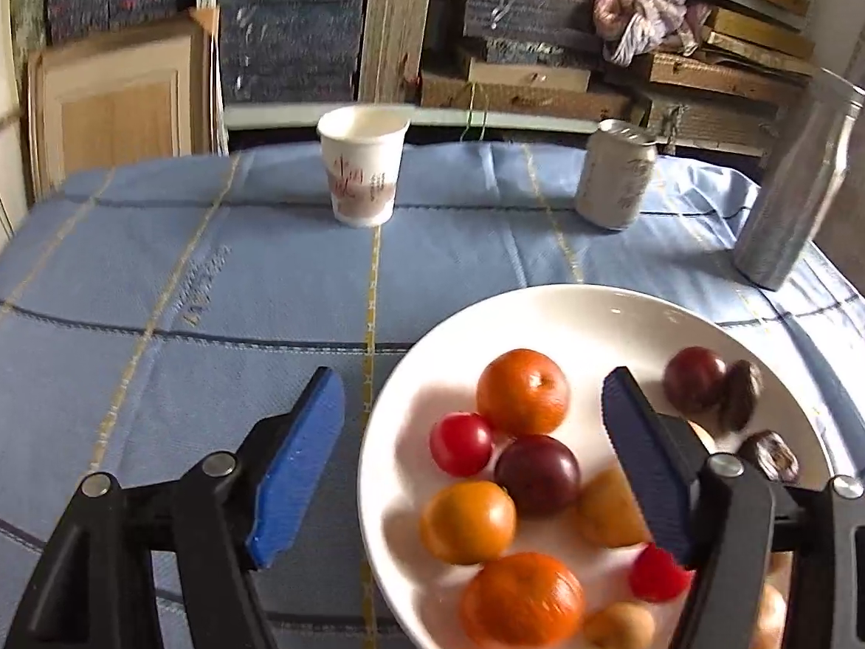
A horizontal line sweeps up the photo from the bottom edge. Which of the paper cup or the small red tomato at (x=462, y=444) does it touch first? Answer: the small red tomato
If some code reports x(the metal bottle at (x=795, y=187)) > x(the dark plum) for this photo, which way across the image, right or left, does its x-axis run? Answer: right
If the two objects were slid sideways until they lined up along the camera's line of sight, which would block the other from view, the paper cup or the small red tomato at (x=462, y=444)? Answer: the small red tomato
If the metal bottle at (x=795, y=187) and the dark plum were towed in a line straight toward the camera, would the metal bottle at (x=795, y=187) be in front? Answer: no
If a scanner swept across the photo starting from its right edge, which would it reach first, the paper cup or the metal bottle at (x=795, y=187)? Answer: the metal bottle
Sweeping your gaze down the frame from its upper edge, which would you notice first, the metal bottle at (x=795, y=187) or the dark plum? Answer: the metal bottle
